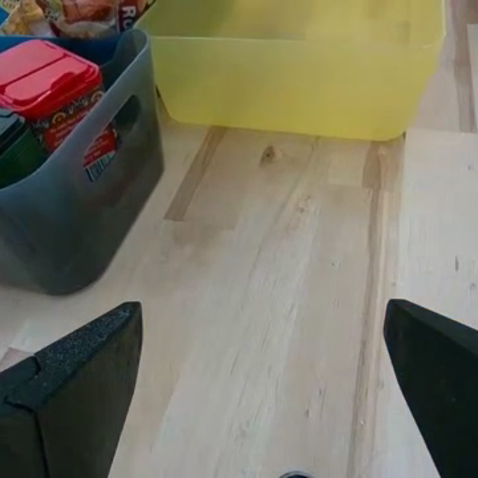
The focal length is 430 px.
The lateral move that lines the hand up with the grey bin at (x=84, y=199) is 3 in left.
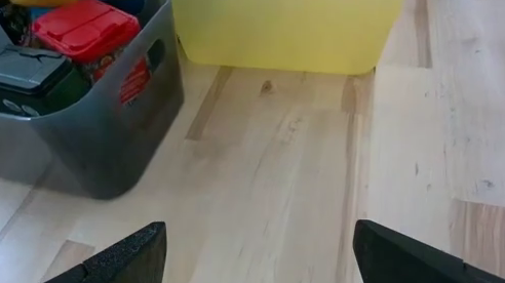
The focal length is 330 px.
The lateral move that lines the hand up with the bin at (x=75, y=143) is 4 in left.
